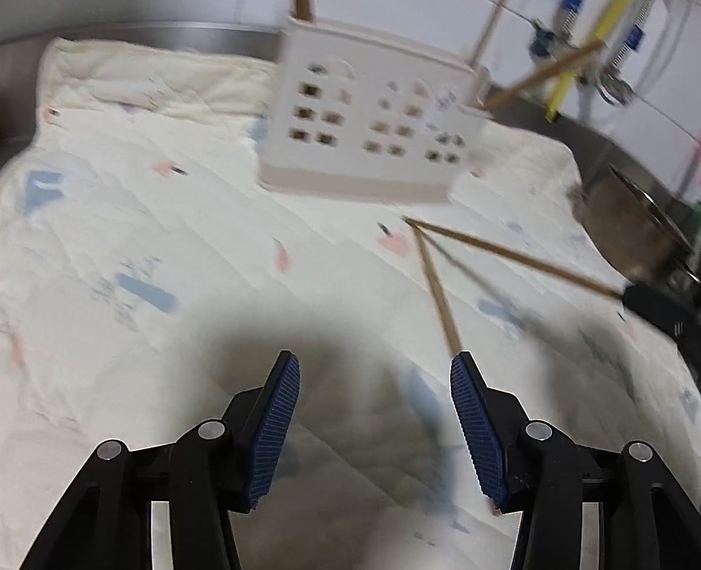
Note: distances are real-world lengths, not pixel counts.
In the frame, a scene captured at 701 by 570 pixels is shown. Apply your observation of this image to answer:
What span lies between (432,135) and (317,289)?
16.7 centimetres

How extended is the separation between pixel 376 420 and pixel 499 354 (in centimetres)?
10.8

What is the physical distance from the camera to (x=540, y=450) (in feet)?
0.22

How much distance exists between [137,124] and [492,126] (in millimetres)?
433

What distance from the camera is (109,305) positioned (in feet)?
0.59

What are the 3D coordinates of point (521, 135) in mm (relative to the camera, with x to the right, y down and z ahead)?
(244, -215, 449)

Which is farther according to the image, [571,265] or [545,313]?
[571,265]

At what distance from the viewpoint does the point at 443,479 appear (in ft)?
0.55

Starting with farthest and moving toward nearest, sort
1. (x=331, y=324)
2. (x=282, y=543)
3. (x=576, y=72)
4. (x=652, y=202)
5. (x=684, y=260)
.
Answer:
(x=652, y=202)
(x=576, y=72)
(x=684, y=260)
(x=331, y=324)
(x=282, y=543)

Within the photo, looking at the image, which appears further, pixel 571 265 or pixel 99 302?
pixel 571 265

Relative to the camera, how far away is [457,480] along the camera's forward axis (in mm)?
168

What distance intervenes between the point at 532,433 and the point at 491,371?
0.16 m

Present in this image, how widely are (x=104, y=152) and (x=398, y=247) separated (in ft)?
0.92

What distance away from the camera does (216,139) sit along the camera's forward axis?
0.32 meters

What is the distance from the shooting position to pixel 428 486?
16.4cm

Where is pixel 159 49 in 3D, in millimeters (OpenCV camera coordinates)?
(-188, -221, 258)

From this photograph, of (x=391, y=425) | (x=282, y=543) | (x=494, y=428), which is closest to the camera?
(x=494, y=428)

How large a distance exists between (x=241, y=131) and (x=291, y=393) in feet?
1.01

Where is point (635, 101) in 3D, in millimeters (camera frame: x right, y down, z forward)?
(522, -335, 448)

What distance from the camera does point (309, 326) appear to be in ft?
0.71

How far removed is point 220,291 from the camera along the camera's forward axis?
0.21 meters

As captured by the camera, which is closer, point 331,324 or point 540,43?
point 331,324

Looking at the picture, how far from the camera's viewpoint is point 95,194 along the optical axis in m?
0.23
